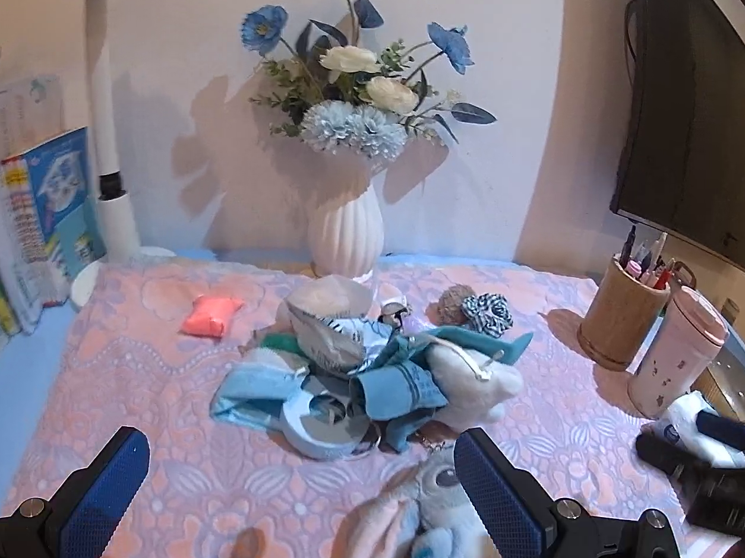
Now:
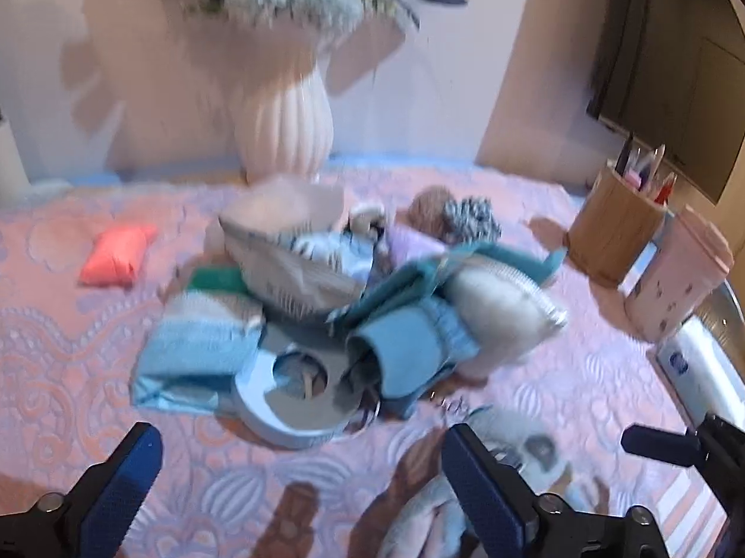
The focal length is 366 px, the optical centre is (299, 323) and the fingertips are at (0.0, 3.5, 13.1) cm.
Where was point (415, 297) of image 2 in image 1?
[398, 361]
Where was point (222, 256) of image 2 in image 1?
[288, 327]
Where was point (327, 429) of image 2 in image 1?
[338, 444]
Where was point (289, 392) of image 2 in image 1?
[318, 419]
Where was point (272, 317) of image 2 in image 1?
[315, 372]
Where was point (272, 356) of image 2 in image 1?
[310, 395]
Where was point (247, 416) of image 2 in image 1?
[287, 431]
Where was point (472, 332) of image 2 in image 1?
[442, 389]
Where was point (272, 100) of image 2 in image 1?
[336, 210]
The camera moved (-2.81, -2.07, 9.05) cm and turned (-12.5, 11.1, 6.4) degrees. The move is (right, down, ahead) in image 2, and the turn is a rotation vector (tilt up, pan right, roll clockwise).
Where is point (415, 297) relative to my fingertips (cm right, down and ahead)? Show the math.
In image 1: (398, 361)
Lens distortion: small
Corrected for the turn = (398, 361) rotated by (12.5, -11.1, -6.4) degrees = (324, 274)
Shift in x = 324 − 415 = -91 px
Pixels from centre = 324 − 299 = 25 px
Depth = (focal length × move right − pixels from centre × move ahead) / shift = (366 × (-2.81) − 25 × 9.05) / (-91) = (-1028.46 − 226.25) / (-91) = -1254.71 / (-91) = 13.8 cm
Right of the camera ≈ 4.6 cm
Down from the camera ≈ -1.0 cm
From the fingertips = (right, down, depth) − fingertips = (4.6, -1.0, 13.8) − (0.0, 3.5, 13.1) = (4.6, -4.5, 0.7) cm
Would the fingertips close on that exact spot? no
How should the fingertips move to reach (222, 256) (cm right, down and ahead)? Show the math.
In image 1: (288, 327)
Lens distortion: too large to triangulate
Depth by eye ≈ 20.8 cm
Right of the camera ≈ -4.5 cm
Down from the camera ≈ -4.0 cm
From the fingertips = (right, down, depth) − fingertips = (-4.5, -4.0, 20.8) − (0.0, 3.5, 13.1) = (-4.5, -7.5, 7.7) cm
Would the fingertips close on that exact spot? no
